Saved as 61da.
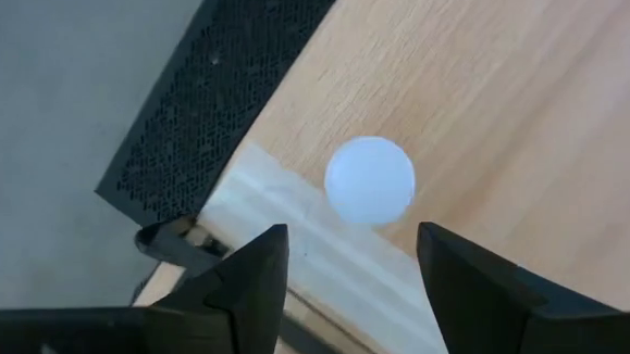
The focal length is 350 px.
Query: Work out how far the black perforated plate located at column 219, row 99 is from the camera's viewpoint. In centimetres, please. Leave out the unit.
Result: 70.1
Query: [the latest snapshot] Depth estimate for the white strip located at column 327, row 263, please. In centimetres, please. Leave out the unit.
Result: 17.1
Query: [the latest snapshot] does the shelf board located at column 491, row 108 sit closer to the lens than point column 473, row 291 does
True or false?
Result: False.
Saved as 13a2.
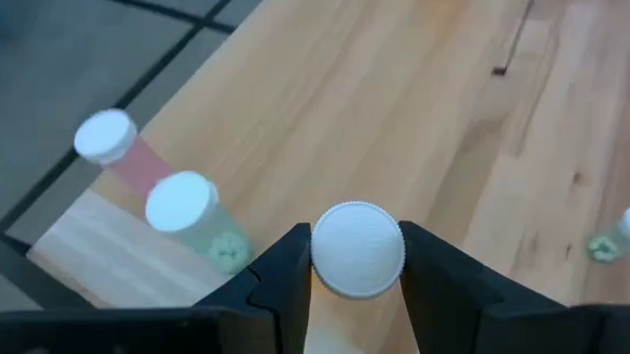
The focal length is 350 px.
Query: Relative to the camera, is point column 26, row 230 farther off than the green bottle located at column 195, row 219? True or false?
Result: True.
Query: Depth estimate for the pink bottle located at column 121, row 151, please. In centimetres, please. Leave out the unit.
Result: 16.3
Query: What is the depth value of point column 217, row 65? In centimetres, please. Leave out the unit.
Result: 27.3
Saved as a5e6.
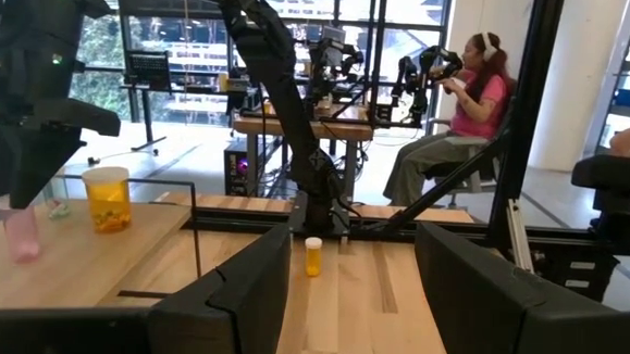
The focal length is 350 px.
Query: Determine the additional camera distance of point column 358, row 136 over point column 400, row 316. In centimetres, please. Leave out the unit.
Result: 139.4
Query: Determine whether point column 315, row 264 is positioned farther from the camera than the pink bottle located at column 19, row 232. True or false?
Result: True.
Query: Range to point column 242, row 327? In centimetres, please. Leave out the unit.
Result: 6.3
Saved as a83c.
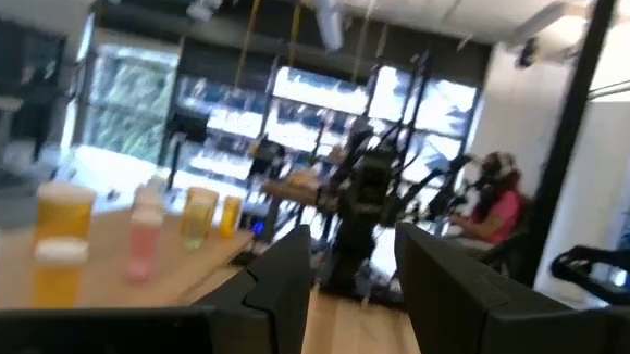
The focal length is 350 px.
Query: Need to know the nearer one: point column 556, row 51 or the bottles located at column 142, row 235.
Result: bottles located at column 142, row 235
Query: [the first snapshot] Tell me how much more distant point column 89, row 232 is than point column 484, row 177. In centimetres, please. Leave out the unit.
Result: 109.8
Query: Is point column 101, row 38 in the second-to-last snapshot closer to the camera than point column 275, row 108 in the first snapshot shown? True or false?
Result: False.
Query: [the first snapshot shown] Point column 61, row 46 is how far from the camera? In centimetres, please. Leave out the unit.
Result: 123.1
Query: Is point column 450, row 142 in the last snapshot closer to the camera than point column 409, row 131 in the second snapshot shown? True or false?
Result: False.
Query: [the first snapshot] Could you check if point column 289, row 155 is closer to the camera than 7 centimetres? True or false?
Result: False.
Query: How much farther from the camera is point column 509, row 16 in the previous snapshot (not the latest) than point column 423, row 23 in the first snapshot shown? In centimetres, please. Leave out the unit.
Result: 345.4
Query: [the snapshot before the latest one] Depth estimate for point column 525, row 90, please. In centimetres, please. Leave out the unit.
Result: 61.2
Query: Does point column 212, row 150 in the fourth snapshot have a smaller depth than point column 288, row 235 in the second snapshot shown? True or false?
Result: False.
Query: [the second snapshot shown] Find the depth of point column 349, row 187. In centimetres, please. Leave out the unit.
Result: 20.1
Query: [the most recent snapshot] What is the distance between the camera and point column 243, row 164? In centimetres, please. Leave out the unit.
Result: 422.1
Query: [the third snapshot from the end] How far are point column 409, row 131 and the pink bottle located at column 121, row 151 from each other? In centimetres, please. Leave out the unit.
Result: 15.6
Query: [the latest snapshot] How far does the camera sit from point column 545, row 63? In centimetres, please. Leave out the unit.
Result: 387.9
